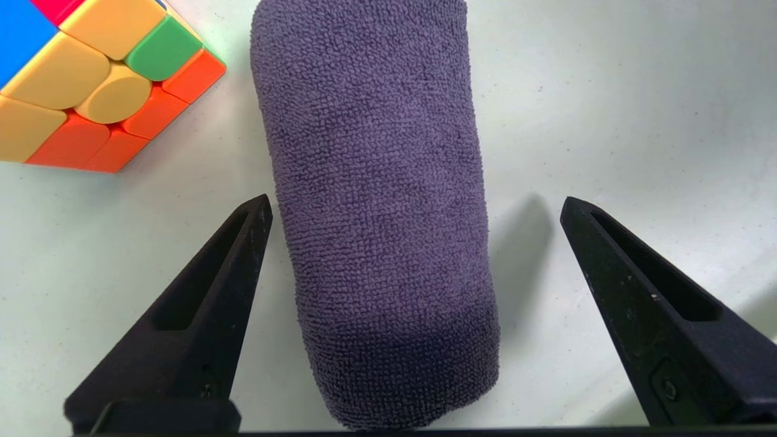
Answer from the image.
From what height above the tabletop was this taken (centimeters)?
13.6 cm

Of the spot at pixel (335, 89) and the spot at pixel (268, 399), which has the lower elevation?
the spot at pixel (268, 399)

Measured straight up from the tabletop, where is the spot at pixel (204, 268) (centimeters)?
4.8 cm

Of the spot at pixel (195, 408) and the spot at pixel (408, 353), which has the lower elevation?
the spot at pixel (408, 353)

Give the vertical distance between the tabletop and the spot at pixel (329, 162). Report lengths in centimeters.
4.4 cm

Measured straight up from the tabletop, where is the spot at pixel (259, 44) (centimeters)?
3.8 cm

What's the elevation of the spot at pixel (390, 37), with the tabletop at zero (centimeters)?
4.4 cm

